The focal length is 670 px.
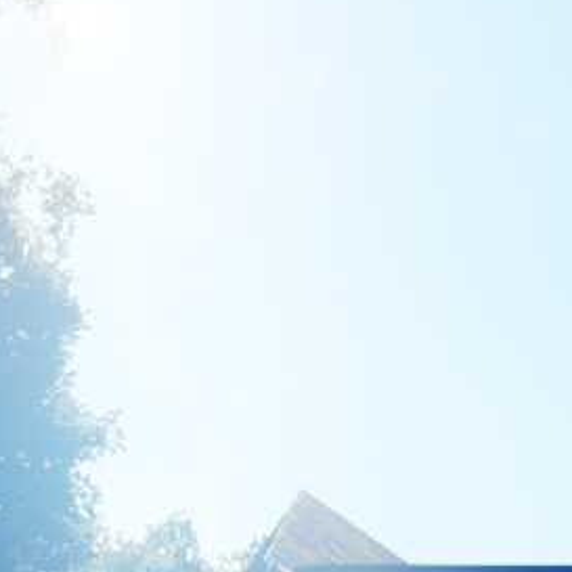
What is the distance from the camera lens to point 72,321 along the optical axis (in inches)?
1438

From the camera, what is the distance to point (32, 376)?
3507 centimetres

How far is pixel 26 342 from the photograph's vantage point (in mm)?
36681

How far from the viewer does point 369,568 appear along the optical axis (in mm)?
6795

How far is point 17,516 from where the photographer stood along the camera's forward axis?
36781 mm

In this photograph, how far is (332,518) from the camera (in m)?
12.5

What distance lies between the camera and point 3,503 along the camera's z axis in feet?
120

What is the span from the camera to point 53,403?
117ft

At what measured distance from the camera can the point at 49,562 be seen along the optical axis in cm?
6083
